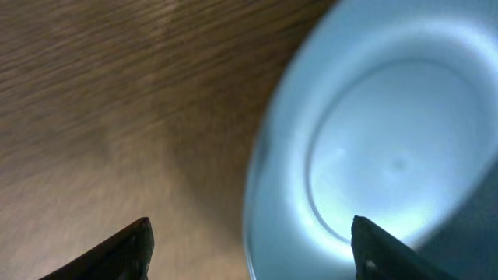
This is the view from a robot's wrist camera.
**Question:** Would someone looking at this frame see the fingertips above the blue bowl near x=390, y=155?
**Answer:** no

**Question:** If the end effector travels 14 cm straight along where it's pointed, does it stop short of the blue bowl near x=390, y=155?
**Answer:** no

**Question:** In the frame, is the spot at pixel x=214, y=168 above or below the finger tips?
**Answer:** above

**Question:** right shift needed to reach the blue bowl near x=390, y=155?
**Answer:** yes

